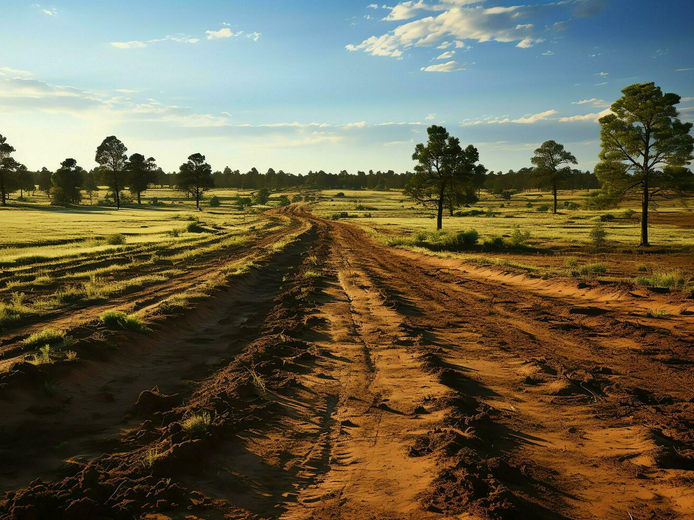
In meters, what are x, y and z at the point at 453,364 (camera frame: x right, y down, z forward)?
(2.23, 2.20, 8.46)

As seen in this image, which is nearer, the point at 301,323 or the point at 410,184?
the point at 301,323

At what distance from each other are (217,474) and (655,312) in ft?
40.9

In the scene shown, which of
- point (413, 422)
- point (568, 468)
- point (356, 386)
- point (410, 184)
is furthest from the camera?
point (410, 184)

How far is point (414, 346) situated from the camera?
9332mm

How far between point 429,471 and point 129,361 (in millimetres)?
6795

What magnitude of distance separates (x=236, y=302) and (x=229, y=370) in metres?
6.39

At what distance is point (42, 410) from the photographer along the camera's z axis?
613 centimetres

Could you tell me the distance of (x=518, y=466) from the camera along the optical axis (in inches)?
192

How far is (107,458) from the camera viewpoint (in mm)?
5014

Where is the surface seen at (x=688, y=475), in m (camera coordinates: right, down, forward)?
(3.80, 2.40, 4.56)

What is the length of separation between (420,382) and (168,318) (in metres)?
7.25

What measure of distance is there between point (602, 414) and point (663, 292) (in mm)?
9987

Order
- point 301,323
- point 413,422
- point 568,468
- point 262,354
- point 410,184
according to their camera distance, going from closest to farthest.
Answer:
1. point 568,468
2. point 413,422
3. point 262,354
4. point 301,323
5. point 410,184

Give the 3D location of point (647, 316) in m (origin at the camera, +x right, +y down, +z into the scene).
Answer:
(8.53, 1.61, 11.62)

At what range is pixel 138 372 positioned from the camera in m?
8.10

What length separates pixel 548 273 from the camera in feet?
60.6

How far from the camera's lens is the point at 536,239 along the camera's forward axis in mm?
35844

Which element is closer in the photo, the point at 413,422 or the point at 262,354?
the point at 413,422

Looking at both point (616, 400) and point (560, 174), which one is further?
point (560, 174)

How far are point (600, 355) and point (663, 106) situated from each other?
2446 centimetres

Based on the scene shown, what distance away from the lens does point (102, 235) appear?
3548 centimetres

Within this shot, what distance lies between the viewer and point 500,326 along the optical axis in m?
11.2
